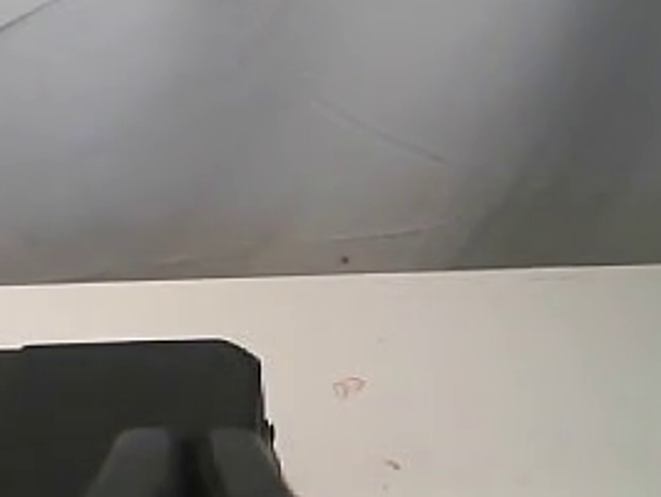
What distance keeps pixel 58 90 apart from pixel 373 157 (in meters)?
0.253

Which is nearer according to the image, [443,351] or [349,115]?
[443,351]

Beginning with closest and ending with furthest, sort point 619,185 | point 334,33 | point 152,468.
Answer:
point 152,468 < point 334,33 < point 619,185

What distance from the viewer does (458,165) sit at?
3.225ft

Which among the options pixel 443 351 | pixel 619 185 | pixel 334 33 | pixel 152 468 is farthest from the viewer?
pixel 619 185

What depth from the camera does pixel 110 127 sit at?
0.946 metres

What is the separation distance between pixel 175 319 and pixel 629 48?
460mm

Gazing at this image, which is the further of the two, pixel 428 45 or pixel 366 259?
pixel 366 259

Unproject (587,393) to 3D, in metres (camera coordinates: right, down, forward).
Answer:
(0.117, 0.067, 0.589)

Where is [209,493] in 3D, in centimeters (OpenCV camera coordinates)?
(-1.0, 2.0, 10.1)

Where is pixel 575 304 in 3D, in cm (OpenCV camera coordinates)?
(12.9, 3.0, 67.7)

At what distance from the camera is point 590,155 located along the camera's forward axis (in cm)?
98.6

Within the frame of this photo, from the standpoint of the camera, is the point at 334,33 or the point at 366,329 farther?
the point at 334,33

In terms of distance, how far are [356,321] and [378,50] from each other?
33.9cm

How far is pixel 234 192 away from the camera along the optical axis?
0.977m

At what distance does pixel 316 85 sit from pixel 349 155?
0.207 feet

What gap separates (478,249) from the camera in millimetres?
1014

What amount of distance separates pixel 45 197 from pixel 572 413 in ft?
1.734

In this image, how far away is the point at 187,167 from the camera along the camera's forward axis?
0.965 meters

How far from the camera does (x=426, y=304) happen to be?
67.8 centimetres

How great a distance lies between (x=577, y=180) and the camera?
3.262 feet

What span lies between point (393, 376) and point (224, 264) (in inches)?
16.48

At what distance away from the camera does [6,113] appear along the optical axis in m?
0.933
